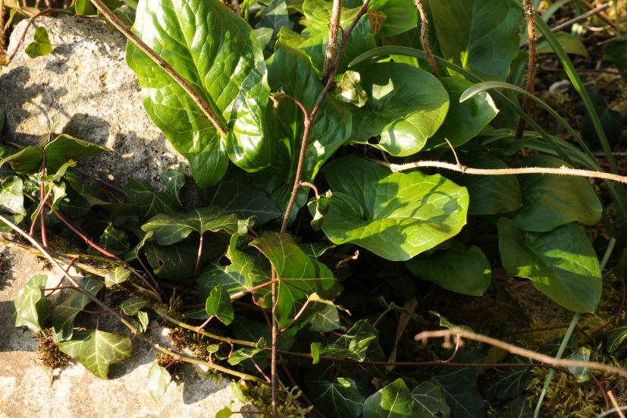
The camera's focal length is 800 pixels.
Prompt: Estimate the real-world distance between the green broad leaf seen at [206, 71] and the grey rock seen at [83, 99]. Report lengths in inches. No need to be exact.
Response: 4 in

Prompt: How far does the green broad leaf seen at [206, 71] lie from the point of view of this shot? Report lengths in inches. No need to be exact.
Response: 21 in

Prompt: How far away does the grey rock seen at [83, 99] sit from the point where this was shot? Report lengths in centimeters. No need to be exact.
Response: 59 cm

